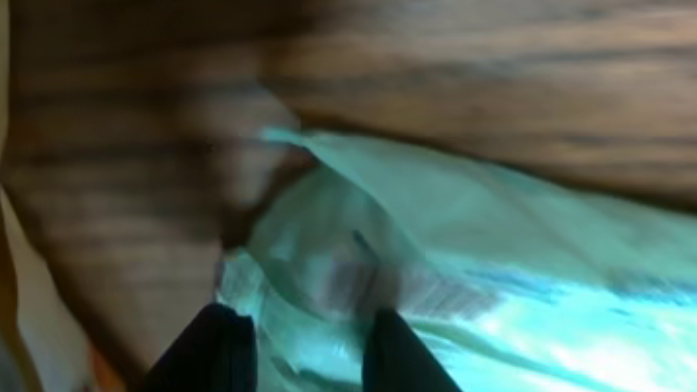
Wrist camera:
The distance between the lens and the bag at column 645, row 334 is 101 mm.
To line up with the bag at column 645, row 334, the gripper must shift right.
